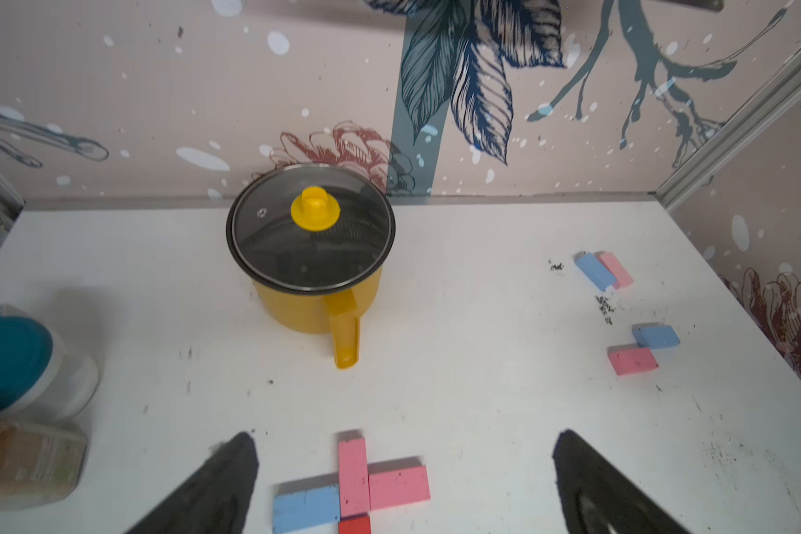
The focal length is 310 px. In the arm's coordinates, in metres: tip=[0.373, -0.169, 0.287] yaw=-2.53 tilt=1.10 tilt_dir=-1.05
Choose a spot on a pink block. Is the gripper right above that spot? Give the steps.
Pink block: at (398, 487)
Going straight down, the gripper lands at: (355, 487)
Offset right in the image ≈ 0.043 m
Offset up in the image ≈ 0.000 m
Image right, in the arm's axes = (cos(yaw), sin(yaw)) = (cos(-2.53), sin(-2.53)) = (-0.819, -0.574)
Image up, in the arm's axes = (-sin(yaw), cos(yaw)) = (0.574, -0.819)
Move = offset right × image right + offset up × image up = 0.043 × (-0.819, -0.574) + 0.000 × (0.574, -0.819) = (-0.035, -0.025) m
Target = tip + move = (0.373, -0.169) + (-0.035, -0.025) = (0.338, -0.194) m
Distance to move = √((-0.035)² + (-0.025)²) = 0.043 m
Lined up (within 0.02 m)? 0.043 ≥ 0.02, so no
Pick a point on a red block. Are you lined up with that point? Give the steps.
Red block: at (355, 533)
Going straight down, the gripper lands at: (355, 487)
Offset right in the image ≈ 0.004 m
Offset up in the image ≈ -0.033 m
Image right, in the arm's axes = (cos(yaw), sin(yaw)) = (cos(-2.53), sin(-2.53)) = (-0.819, -0.574)
Image up, in the arm's axes = (-sin(yaw), cos(yaw)) = (0.574, -0.819)
Move = offset right × image right + offset up × image up = 0.004 × (-0.819, -0.574) + (-0.033) × (0.574, -0.819) = (-0.022, 0.025) m
Target = tip + move = (0.373, -0.169) + (-0.022, 0.025) = (0.351, -0.144) m
Distance to move = √((-0.022)² + 0.025²) = 0.033 m
Lined up (within 0.02 m)? 0.033 ≥ 0.02, so no
